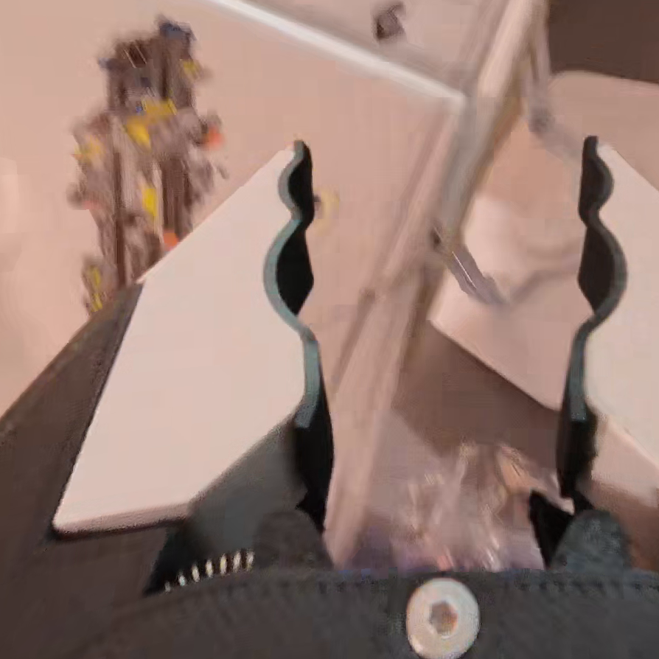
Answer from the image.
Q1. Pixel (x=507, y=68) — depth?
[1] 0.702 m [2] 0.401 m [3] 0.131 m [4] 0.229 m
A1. 4

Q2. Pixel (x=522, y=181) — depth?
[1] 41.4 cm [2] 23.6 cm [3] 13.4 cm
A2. 1

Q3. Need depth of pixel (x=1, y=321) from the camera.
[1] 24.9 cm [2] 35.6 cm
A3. 1

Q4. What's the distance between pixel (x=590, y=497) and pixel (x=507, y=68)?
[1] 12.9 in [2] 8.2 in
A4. 2

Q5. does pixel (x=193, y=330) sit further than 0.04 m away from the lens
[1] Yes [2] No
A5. 1

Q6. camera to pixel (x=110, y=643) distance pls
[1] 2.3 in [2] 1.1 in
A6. 1

